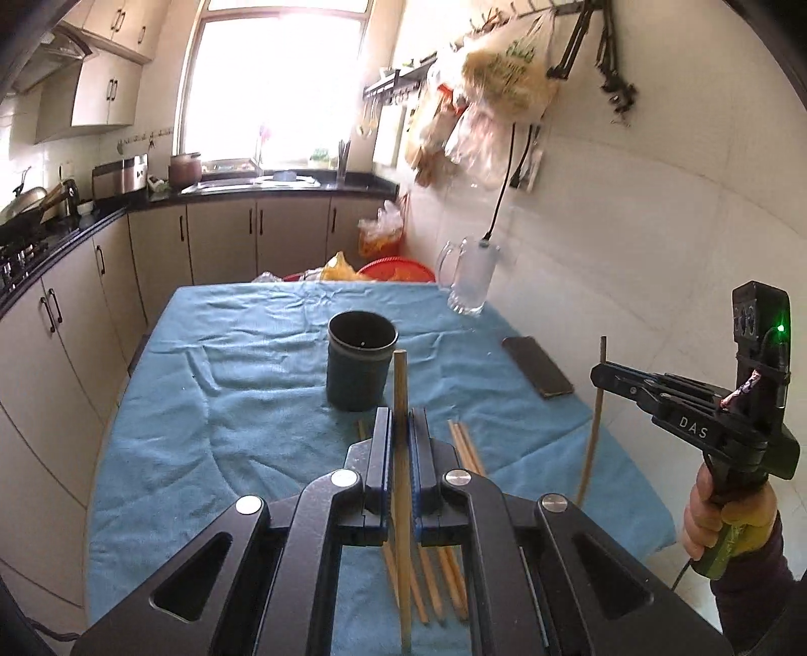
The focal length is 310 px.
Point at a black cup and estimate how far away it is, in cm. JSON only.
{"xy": [346, 386], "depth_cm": 35.5}
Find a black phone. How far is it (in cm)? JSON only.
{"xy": [536, 365], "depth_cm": 52.2}
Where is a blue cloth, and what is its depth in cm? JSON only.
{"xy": [225, 413], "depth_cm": 32.5}
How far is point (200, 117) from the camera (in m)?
1.303
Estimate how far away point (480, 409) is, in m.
0.420
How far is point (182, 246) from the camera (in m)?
1.226
